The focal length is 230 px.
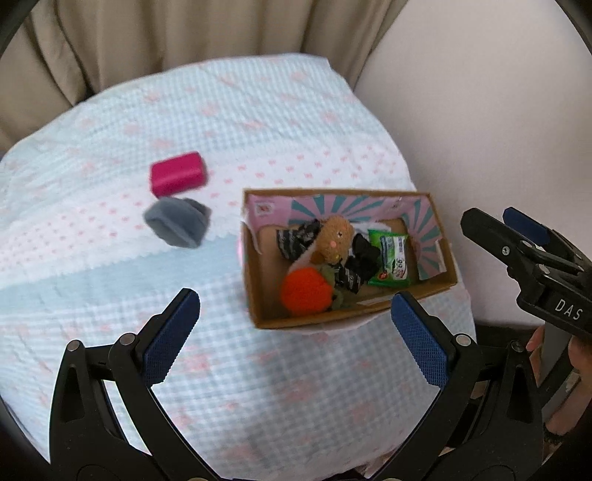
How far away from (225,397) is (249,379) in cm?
5.3

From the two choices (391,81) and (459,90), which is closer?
(459,90)

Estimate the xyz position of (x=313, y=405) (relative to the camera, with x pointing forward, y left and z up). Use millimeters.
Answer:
(292, -32, -286)

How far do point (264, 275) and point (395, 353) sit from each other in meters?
0.288

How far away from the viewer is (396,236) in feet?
1.281

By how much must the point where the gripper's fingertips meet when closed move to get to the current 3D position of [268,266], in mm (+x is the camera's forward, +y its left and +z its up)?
(236, 42, -24)

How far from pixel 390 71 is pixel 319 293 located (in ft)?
2.574

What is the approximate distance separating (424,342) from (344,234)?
281mm

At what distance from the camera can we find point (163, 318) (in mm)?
80

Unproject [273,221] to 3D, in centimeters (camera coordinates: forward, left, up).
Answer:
(38.2, 3.4, 1.5)

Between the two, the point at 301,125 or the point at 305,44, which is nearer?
the point at 301,125

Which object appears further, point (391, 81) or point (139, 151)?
point (391, 81)

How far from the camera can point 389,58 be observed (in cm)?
58.7

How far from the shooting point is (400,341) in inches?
14.48

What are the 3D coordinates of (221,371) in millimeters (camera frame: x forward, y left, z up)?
(294, 114, -220)

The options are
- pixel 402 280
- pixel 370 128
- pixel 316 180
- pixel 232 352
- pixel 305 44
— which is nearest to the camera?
pixel 232 352

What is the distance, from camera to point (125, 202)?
0.364 m

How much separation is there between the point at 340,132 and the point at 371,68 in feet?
1.487

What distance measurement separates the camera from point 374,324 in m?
0.374

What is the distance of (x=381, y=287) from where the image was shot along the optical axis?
379 mm

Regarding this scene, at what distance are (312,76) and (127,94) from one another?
55.2 cm

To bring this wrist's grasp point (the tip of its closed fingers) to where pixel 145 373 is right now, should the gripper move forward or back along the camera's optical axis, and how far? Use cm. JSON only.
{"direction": "back", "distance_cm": 7.4}

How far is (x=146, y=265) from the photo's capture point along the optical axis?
33.4 cm

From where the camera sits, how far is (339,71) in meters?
0.773

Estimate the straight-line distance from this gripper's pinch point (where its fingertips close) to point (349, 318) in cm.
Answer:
17.0

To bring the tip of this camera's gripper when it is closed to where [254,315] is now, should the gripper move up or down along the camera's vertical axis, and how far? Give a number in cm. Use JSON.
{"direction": "down", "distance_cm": 6.3}

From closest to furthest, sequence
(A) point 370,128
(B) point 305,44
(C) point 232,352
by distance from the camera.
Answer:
(C) point 232,352 < (A) point 370,128 < (B) point 305,44
